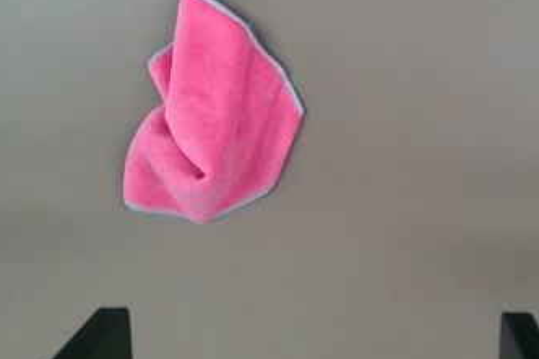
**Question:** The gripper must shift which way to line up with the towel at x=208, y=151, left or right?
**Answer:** left

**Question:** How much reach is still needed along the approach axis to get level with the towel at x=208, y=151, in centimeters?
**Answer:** around 35.7 cm

